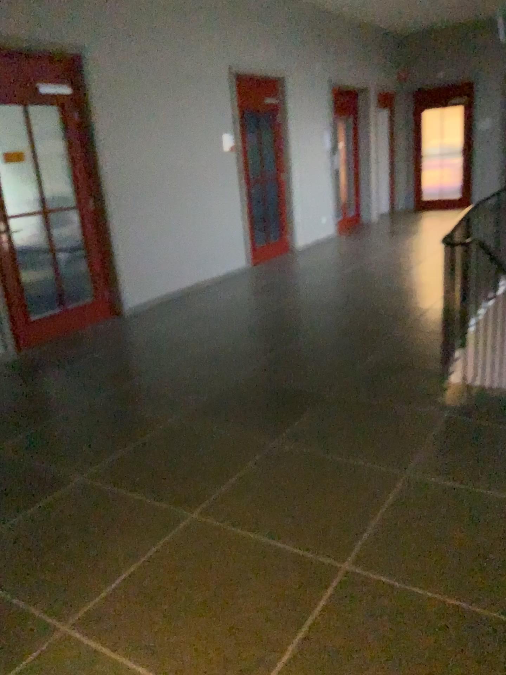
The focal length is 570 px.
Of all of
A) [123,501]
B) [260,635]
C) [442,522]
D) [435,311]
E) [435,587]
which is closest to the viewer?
[260,635]

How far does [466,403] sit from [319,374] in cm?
99

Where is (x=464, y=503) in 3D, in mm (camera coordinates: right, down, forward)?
(851, 697, 2283)

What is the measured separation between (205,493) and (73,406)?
1.43 meters

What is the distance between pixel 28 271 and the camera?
4.84 metres

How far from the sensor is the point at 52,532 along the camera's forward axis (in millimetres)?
2342

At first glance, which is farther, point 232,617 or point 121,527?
point 121,527

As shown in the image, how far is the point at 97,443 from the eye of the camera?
3.08 meters

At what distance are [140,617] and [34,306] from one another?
3.56m

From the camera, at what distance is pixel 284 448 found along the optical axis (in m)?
2.85

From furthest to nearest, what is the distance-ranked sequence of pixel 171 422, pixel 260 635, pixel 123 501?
pixel 171 422
pixel 123 501
pixel 260 635

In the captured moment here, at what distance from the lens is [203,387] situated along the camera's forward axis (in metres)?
3.71

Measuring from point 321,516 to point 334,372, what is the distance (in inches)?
62.6

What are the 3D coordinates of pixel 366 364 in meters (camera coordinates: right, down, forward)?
(0.78, 0.23, 3.89)

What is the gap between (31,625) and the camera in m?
1.87

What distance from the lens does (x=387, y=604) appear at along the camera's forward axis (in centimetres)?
182

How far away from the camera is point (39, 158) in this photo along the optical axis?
4906 millimetres

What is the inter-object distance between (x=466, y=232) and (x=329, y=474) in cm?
187

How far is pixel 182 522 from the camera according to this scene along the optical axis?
2.33 metres

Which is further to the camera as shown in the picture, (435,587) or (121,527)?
(121,527)

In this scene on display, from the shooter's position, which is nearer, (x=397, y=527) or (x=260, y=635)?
(x=260, y=635)

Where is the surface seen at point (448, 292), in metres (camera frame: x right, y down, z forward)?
(1.18, -0.23, 3.43)

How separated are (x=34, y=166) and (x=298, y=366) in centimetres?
288
